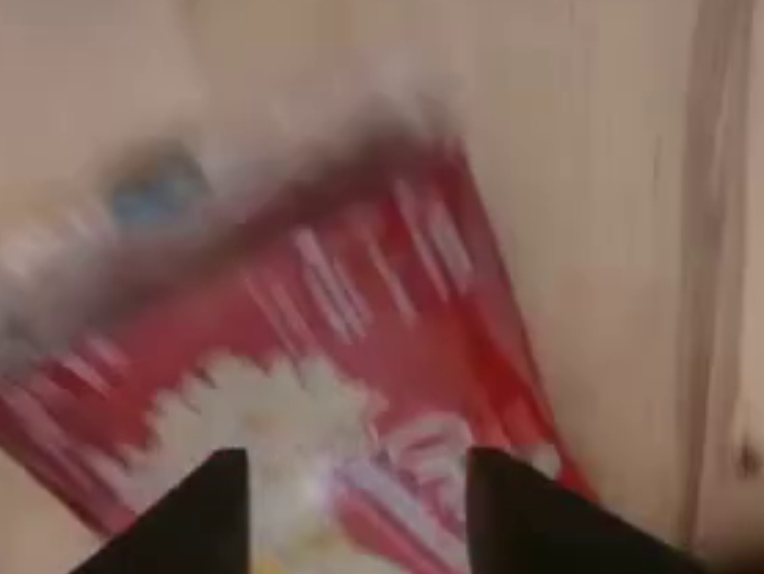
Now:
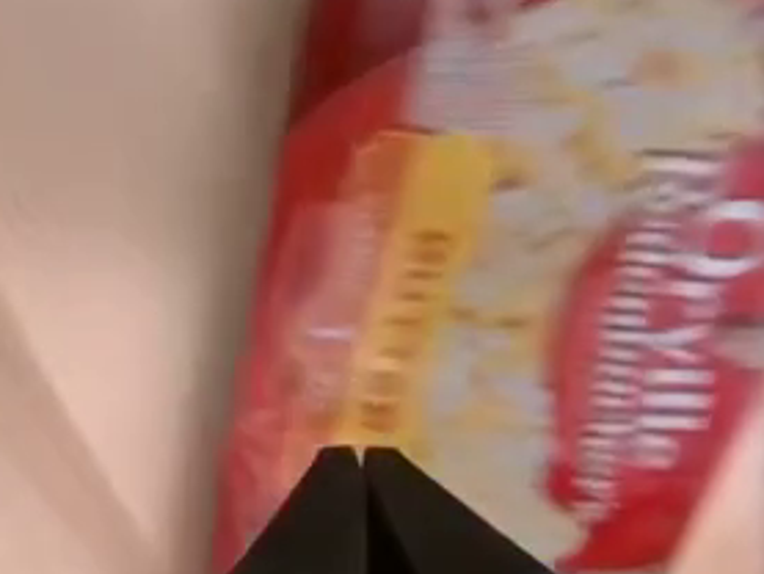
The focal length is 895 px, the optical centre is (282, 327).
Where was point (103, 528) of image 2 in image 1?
out of view
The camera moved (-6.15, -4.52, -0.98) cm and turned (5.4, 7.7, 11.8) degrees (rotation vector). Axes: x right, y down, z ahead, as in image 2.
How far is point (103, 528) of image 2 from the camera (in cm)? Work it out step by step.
Same point in image 1: out of view, so can't triangulate
Estimated depth ~ 13.8 cm
